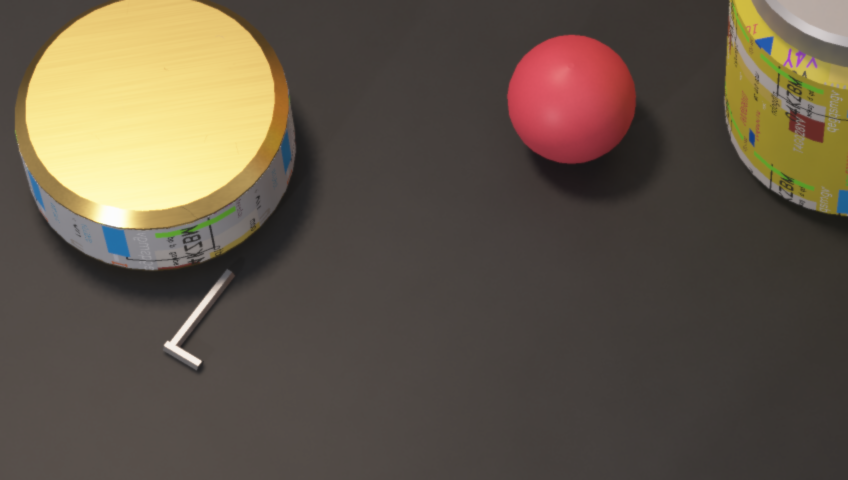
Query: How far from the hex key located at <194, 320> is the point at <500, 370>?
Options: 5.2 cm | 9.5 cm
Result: 9.5 cm
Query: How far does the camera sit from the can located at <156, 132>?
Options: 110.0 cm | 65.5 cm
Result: 110.0 cm
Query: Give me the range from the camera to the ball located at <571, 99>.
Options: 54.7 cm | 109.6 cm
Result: 109.6 cm
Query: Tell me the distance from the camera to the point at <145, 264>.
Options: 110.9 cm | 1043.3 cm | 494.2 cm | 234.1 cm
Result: 110.9 cm
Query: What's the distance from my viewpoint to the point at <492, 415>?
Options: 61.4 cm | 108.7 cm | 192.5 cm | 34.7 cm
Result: 108.7 cm
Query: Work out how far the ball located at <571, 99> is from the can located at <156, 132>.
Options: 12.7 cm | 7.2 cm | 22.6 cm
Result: 12.7 cm
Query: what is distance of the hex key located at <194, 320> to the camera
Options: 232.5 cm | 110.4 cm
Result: 110.4 cm
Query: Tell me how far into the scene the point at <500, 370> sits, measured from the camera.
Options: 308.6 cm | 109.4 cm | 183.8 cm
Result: 109.4 cm
